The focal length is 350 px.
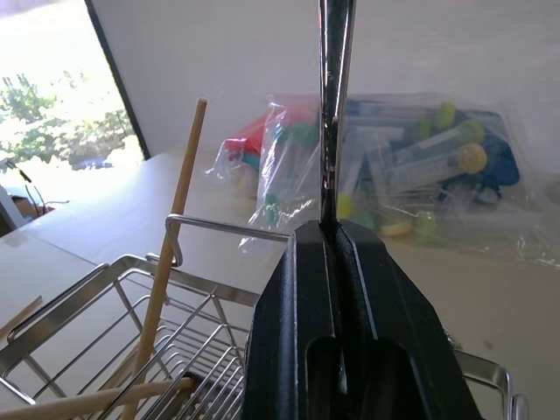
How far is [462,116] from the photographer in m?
0.418

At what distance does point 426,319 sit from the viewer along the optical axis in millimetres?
62

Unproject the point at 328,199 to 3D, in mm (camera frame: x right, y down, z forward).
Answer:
(14, -3, 92)

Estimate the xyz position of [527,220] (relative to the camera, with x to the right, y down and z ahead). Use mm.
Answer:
(261, 12, 355)

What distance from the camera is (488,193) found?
38.0 cm

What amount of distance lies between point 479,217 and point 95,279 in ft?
1.194

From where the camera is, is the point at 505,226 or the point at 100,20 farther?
the point at 100,20

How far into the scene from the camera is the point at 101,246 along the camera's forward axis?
53.4cm

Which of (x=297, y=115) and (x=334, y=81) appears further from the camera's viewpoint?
(x=297, y=115)

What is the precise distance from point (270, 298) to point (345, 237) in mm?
25

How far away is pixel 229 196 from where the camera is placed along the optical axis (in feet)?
1.842

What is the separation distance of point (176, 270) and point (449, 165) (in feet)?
1.061

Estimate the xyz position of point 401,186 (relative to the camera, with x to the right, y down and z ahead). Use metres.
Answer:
(0.140, -0.026, 0.387)

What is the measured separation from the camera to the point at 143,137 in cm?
117.9

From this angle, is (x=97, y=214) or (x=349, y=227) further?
(x=97, y=214)

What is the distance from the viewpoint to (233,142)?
0.527 metres

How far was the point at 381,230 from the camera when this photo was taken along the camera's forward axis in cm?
39.7

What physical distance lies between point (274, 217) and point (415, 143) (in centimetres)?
18.4

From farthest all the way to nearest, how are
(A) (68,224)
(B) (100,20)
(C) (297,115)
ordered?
(B) (100,20)
(A) (68,224)
(C) (297,115)

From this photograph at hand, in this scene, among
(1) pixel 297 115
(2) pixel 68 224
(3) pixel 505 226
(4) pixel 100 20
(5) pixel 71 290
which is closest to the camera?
(5) pixel 71 290

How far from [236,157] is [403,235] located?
27.0cm

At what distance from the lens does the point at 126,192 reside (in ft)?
2.303
